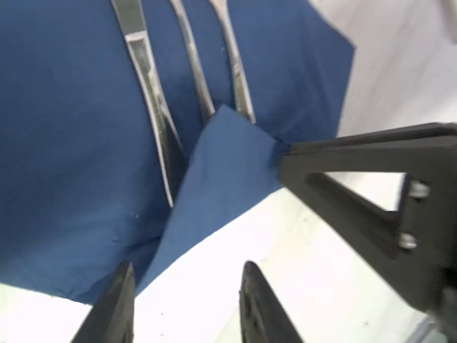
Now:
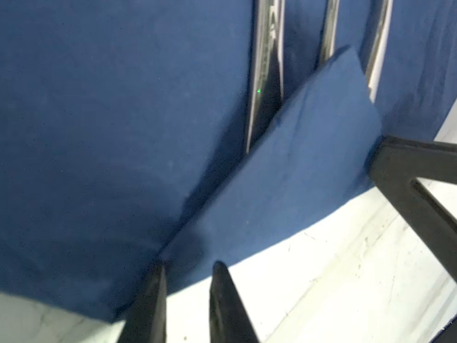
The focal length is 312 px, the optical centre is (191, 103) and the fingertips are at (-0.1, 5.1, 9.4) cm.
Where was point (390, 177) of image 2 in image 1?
[290, 177]
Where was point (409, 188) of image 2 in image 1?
[304, 183]
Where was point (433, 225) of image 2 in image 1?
[324, 208]
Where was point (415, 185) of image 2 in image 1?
[312, 178]
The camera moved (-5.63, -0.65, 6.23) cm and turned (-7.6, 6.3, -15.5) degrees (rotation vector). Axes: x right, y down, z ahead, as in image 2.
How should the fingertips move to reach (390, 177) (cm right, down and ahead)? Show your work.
Match in image 1: (290, 177)
Lens distortion: small
Corrected for the turn = (290, 177) rotated by (7.6, -6.3, 15.5) degrees = (235, 151)
Parallax in x = 235 - 390 = -155 px
Pixels from centre = 235 - 191 = 44 px
Depth = (focal length × move right - pixels from centre × move ahead) / parallax = (312 × (-5.63) - 44 × 6.23) / (-155) = (-1756.56 - 274.12) / (-155) = -2030.68 / (-155) = 13.1 cm
Right of the camera ≈ 8.4 cm
Down from the camera ≈ 2.9 cm
Offset = (right, down, depth) - fingertips = (8.4, 2.9, 13.1) - (-0.1, 5.1, 9.4) = (8.5, -2.2, 3.7) cm
Would the fingertips close on that exact spot? no
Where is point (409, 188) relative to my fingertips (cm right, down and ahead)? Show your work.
Match in image 1: (304, 183)
Lens distortion: small
Corrected for the turn = (304, 183) rotated by (7.6, -6.3, 15.5) degrees = (246, 160)
Parallax in x = 246 - 409 = -163 px
Pixels from centre = 246 - 191 = 55 px
Depth = (focal length × move right - pixels from centre × move ahead) / parallax = (312 × (-5.63) - 55 × 6.23) / (-163) = (-1756.56 - 342.65) / (-163) = -2099.21 / (-163) = 12.9 cm
Right of the camera ≈ 9.1 cm
Down from the camera ≈ 3.3 cm
Offset = (right, down, depth) - fingertips = (9.1, 3.3, 12.9) - (-0.1, 5.1, 9.4) = (9.2, -1.8, 3.5) cm
Would the fingertips close on that exact spot? no
